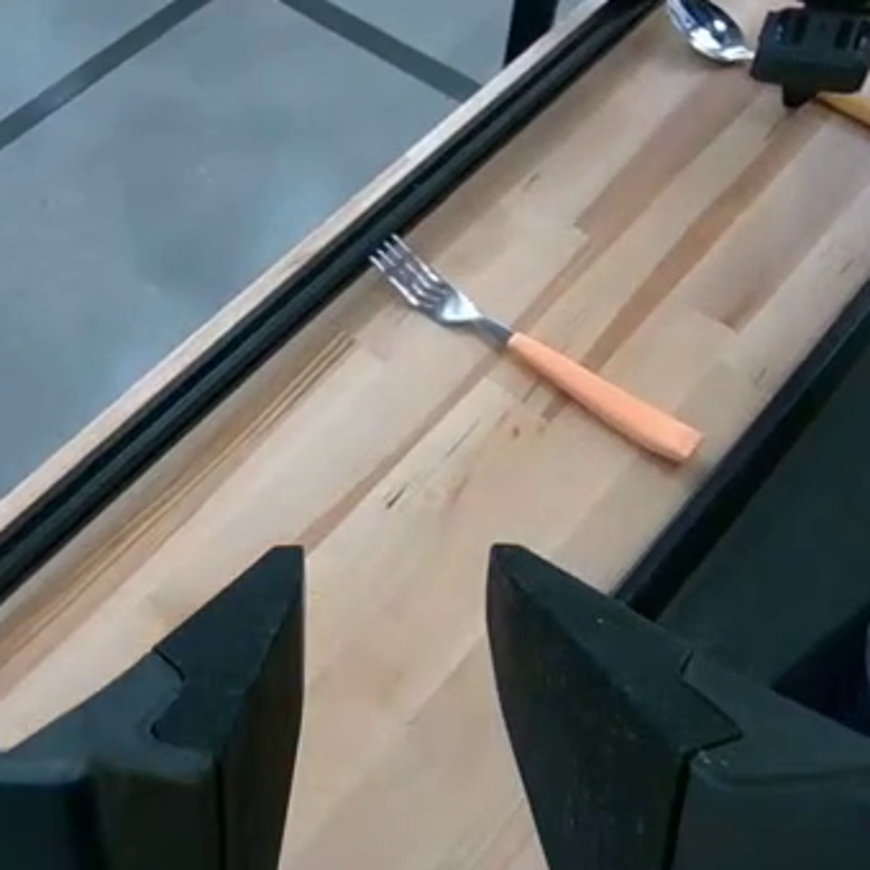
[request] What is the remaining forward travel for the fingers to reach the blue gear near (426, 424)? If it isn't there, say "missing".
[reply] missing
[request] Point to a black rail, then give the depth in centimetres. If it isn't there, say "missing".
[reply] (149, 436), 43.4 centimeters
